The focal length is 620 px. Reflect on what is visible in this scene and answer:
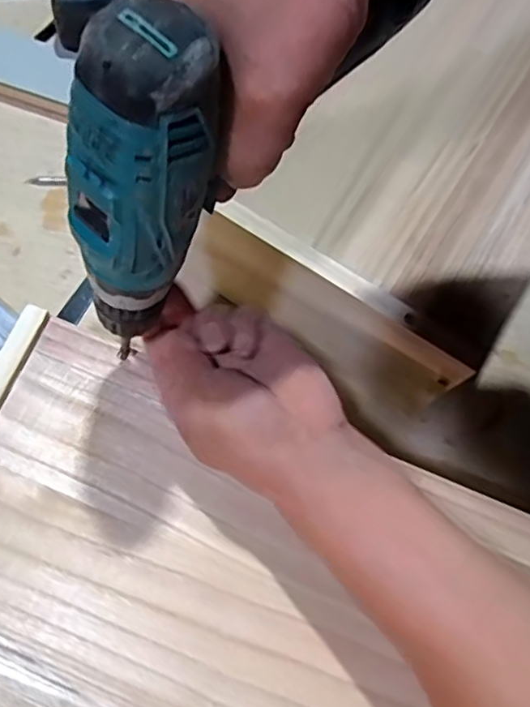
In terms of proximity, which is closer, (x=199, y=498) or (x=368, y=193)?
(x=199, y=498)

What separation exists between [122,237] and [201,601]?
0.23m

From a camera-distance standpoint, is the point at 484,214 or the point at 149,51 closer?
the point at 149,51

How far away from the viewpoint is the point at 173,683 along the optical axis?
347 millimetres

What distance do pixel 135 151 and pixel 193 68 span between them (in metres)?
0.03

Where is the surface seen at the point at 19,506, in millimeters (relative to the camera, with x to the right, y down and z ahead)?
(-154, 96, 366)

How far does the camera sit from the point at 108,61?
0.591 ft

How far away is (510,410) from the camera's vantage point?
0.57 metres

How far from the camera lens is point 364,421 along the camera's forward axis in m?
0.56

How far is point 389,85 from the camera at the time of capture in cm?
52.5

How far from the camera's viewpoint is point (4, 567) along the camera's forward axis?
352 mm

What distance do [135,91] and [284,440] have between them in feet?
0.65

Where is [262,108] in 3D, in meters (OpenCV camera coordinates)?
(-0.002, -0.087, 0.222)

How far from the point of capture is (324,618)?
0.38 metres

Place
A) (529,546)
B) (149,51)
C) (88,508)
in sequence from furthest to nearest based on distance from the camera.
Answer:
(529,546) > (88,508) > (149,51)

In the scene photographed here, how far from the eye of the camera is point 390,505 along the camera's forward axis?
0.33 meters

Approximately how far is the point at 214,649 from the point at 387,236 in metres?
0.31

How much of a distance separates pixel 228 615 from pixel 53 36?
1.903ft

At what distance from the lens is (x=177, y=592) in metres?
0.36

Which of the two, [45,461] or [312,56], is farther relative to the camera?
[45,461]

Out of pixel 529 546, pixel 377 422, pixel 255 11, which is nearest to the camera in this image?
pixel 255 11

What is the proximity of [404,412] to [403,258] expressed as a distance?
5.73 inches

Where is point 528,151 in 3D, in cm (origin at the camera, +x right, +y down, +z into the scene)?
(20.5, -16.0, 53.3)
